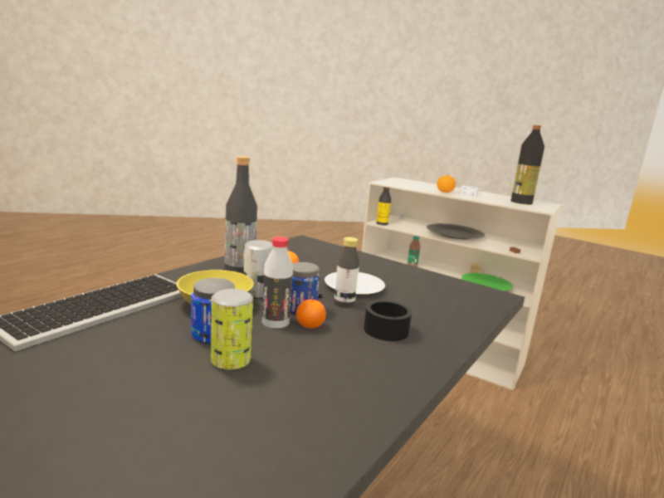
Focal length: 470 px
* **nearest to cam (the can @ (256, 264)|pixel (632, 495)):** the can @ (256, 264)
* **lens-to-pixel (49, 293) distance:** 248 cm
* **pixel (227, 244) camera depth:** 114 cm
* **range the can @ (256, 264) to pixel (46, 311):** 41 cm
